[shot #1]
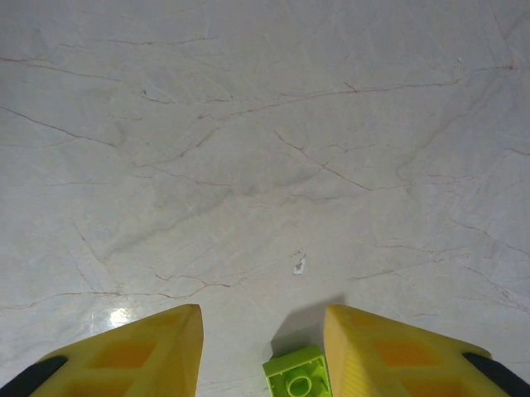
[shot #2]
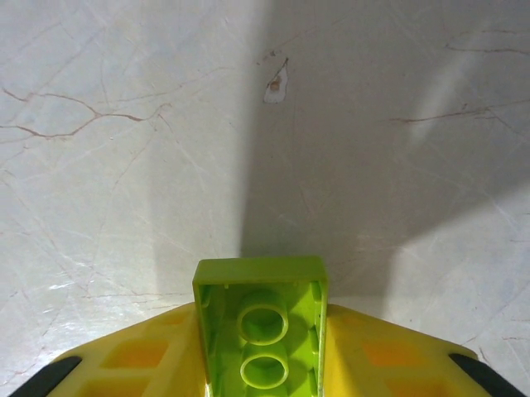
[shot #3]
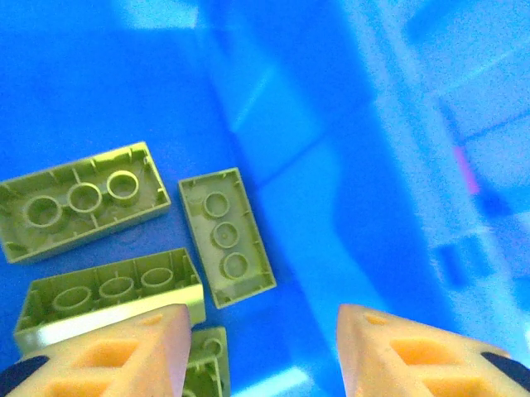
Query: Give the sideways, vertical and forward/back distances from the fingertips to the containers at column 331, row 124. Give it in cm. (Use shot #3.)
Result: The three-part move needed to put the fingertips on the containers at column 331, row 124 is 2.2 centimeters to the right, 4.8 centimeters up and 3.8 centimeters forward.
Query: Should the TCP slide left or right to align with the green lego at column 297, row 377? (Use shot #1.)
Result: With the gripper as reference, the green lego at column 297, row 377 sits to the right.
